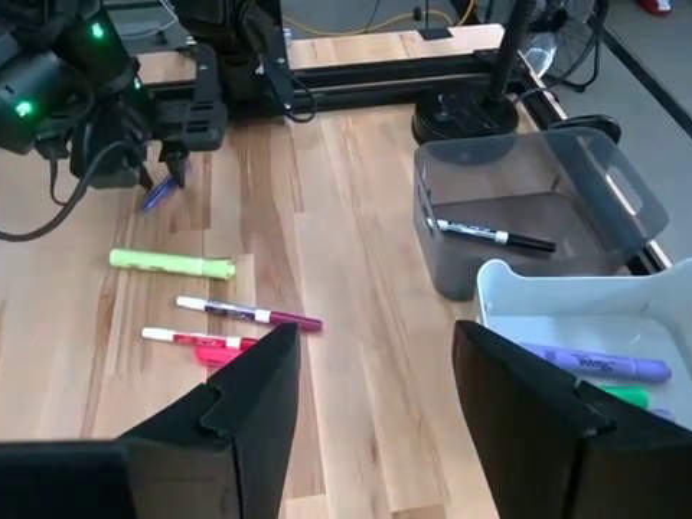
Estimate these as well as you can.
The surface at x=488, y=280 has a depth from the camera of 36.8 cm.
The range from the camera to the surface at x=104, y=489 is 3.6 cm.
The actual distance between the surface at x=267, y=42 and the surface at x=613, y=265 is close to 42.0 cm.
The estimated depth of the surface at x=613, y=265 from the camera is 40.9 cm.
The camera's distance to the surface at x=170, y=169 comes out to 49.1 cm.
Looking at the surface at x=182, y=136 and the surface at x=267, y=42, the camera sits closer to the surface at x=182, y=136.
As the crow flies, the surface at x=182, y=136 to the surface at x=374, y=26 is 234.1 cm.
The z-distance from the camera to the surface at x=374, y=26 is 247.7 cm.
